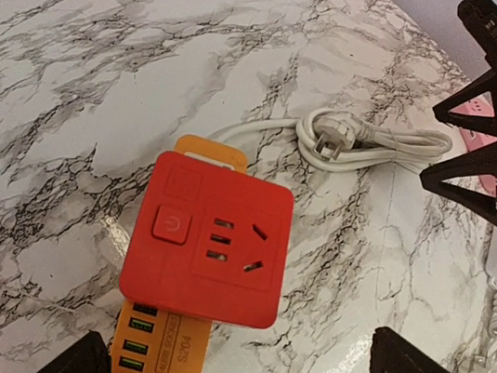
1. Would advancing the gripper 5 centimeters along its pointing direction carry the fingertips beyond the point level with the orange power strip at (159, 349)? Answer in JSON.
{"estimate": true}
2. Relative to the gripper, is the red plug block at (206, 257) on the right or the left in this photo? Answer in JSON.
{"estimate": "left"}
3. Considering only the image's vertical axis, to reach the orange power strip, which way does the red plug block at (206, 257) need to move? Answer in JSON.
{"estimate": "down"}
4. Should the robot move its gripper left or right to get away from the orange power strip? Answer in JSON.
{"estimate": "right"}
